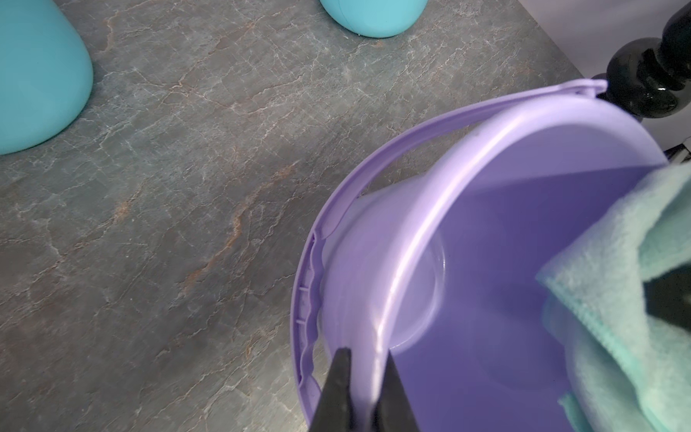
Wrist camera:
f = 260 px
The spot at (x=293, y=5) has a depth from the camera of 15.0 in.
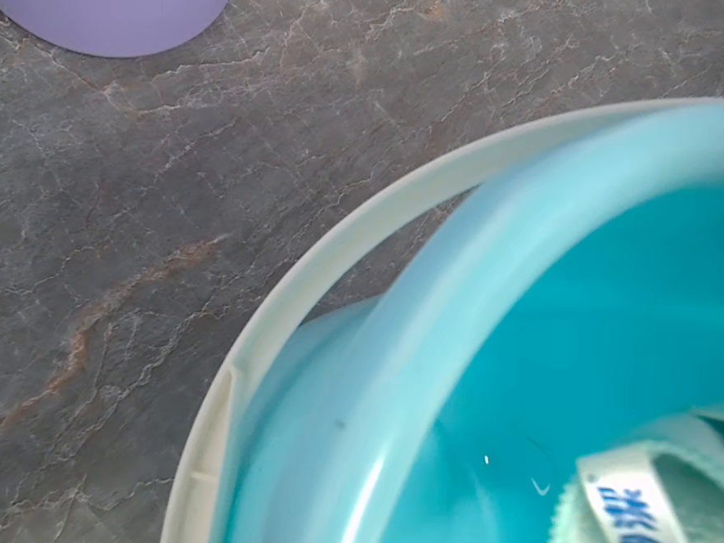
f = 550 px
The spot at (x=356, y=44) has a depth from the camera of 15.0 in.
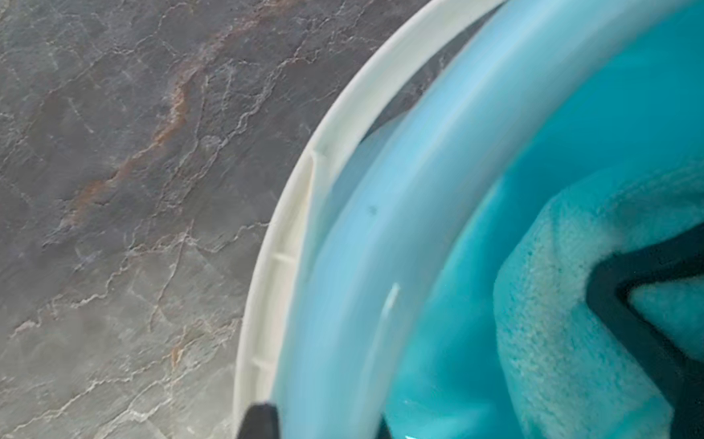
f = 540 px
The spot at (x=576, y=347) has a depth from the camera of 7.5 in.
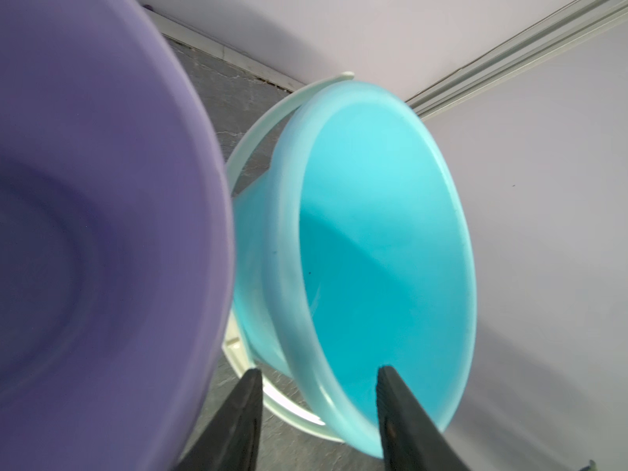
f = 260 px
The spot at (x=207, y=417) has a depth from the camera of 9.5 in.
